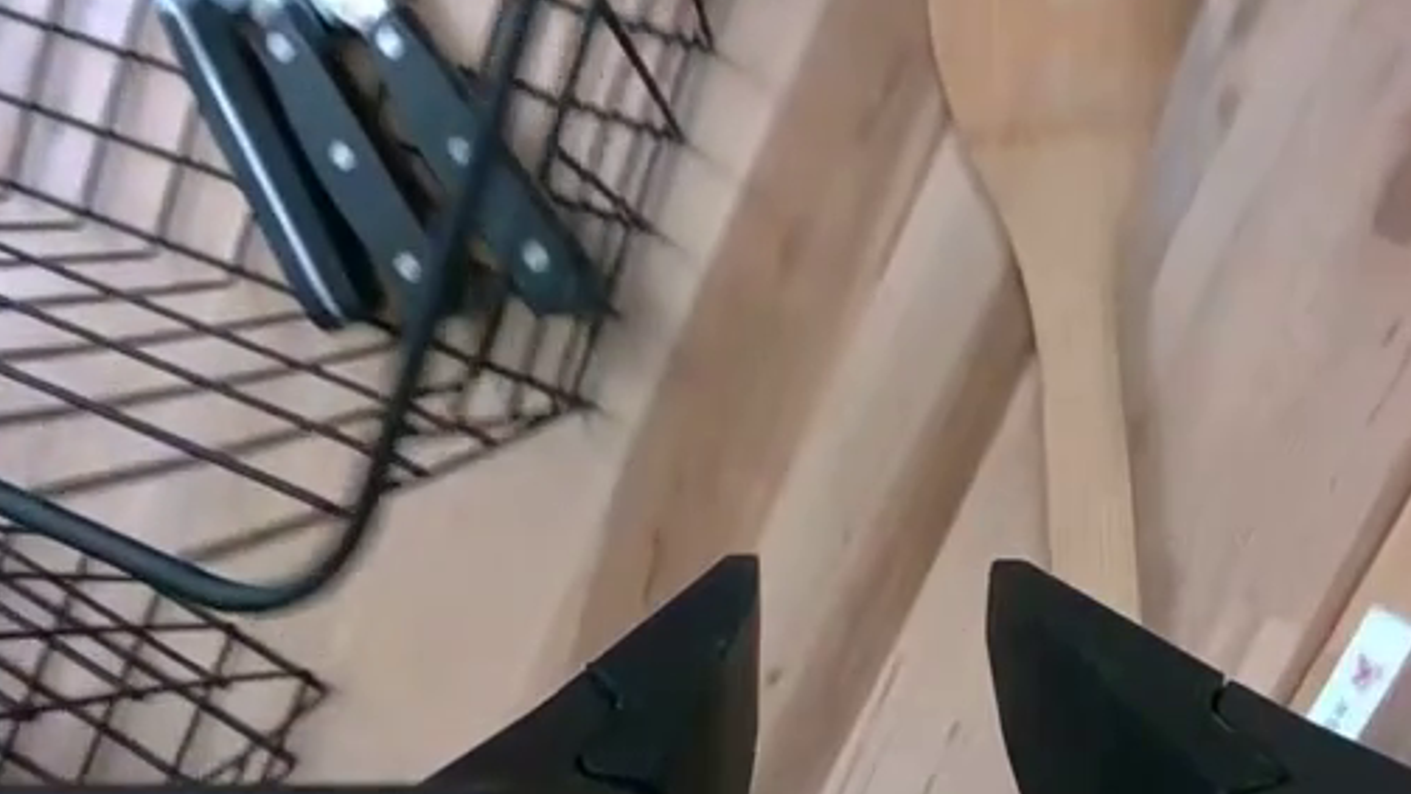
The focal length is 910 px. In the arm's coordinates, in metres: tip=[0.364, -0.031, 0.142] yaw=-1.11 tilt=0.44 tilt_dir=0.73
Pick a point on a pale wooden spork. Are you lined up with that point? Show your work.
Pale wooden spork: at (1070, 281)
Where the gripper would land: (892, 568)
Offset right in the image ≈ 0.045 m
Offset up in the image ≈ 0.073 m
Image right, in the arm's axes = (cos(yaw), sin(yaw)) = (cos(-1.11), sin(-1.11)) = (0.445, -0.896)
Image up, in the arm's axes = (-sin(yaw), cos(yaw)) = (0.896, 0.445)
Move = offset right × image right + offset up × image up = 0.045 × (0.445, -0.896) + 0.073 × (0.896, 0.445) = (0.085, -0.008) m
Goal = tip + move = (0.364, -0.031) + (0.085, -0.008) = (0.449, -0.039) m
Distance to move = √(0.085² + (-0.008)²) = 0.085 m
Lined up (within 0.02 m)? 0.085 ≥ 0.02, so no
